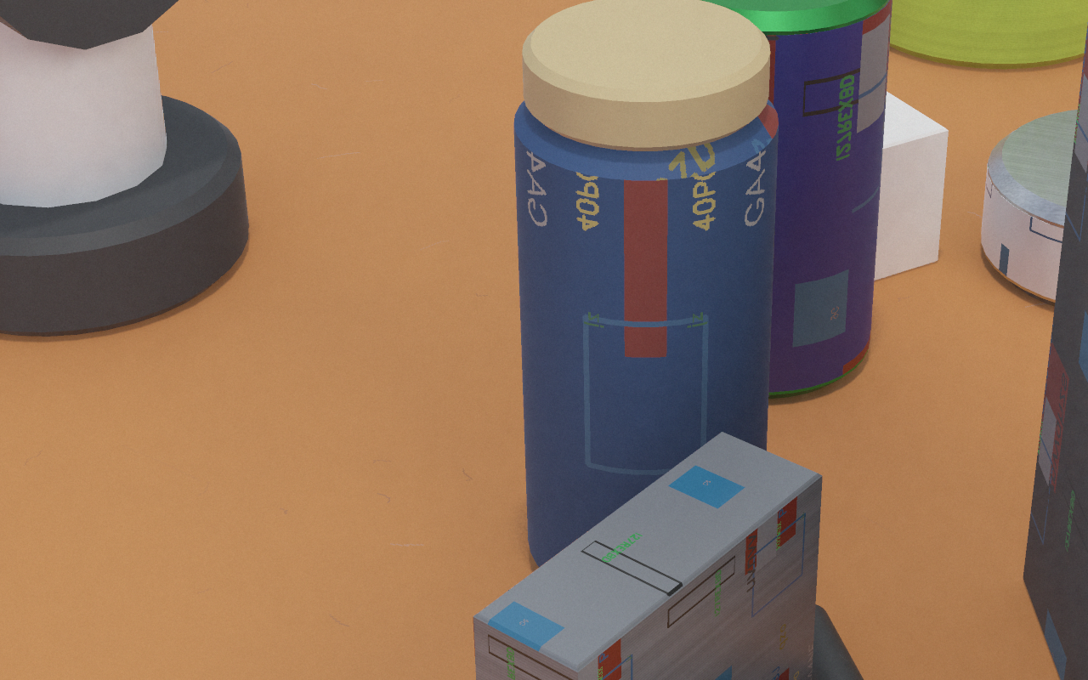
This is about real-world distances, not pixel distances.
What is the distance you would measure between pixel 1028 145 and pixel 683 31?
228mm

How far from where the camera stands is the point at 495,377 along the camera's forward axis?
65.0 centimetres

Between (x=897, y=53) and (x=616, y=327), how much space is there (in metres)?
0.373

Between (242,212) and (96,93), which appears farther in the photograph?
(242,212)

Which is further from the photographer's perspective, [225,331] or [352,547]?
[225,331]

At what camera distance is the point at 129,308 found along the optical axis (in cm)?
67.4

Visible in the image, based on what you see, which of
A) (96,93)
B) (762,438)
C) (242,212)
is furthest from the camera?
(242,212)

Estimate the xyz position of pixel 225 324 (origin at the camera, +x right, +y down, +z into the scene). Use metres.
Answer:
(-0.099, -0.005, 0.680)

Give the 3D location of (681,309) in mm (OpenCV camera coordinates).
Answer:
(32, -7, 501)

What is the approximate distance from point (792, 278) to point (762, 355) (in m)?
0.089

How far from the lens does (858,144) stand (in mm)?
599

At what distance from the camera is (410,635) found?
0.549 meters

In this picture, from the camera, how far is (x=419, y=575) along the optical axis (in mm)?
570

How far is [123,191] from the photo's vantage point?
0.682m

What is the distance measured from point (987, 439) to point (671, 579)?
202mm

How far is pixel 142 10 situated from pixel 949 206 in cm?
27.6

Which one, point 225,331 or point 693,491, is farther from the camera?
point 225,331

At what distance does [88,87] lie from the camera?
0.659m

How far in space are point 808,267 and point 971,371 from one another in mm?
71

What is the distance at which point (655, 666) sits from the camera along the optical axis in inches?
17.47

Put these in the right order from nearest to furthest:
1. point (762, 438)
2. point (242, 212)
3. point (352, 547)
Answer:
1. point (762, 438)
2. point (352, 547)
3. point (242, 212)

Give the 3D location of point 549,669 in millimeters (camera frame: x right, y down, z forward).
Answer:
(1, 64, 426)

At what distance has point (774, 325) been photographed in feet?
2.031
